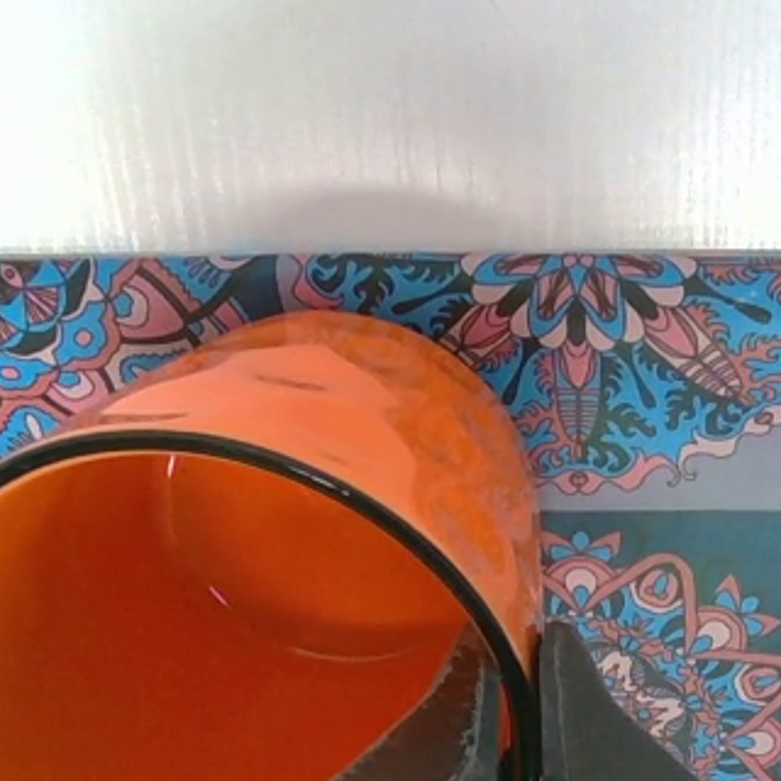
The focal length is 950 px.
Input: Does the end effector need a leftward or rightward shift to align with the orange mug?
Output: left
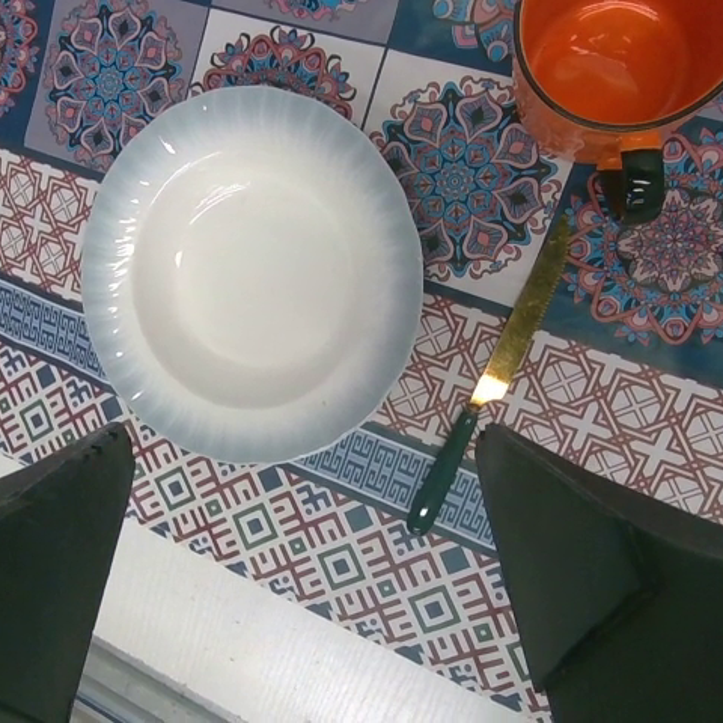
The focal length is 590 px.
Input: Does the end effector need a leftward or rightward shift to align with the orange mug?
Output: right
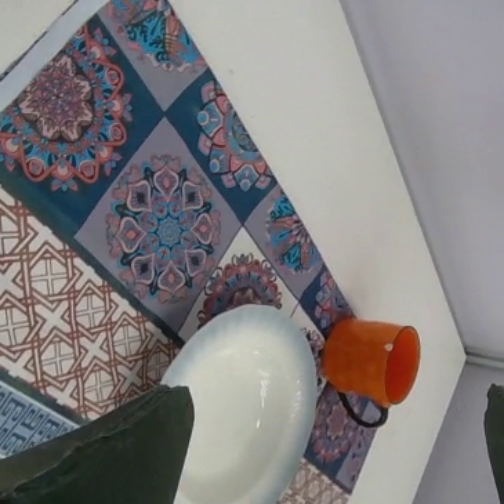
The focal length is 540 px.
Input: Does the end effector need a leftward or rightward shift to align with the plate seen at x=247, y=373?
Output: left
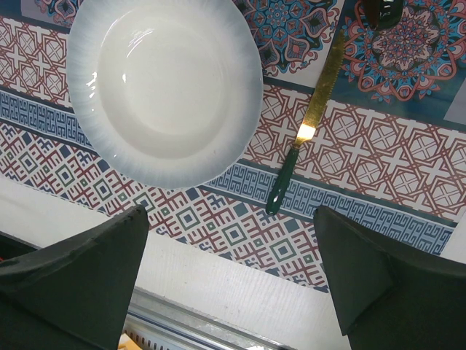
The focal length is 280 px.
Input: Does the end effector need a leftward or rightward shift to align with the green handle?
Output: right
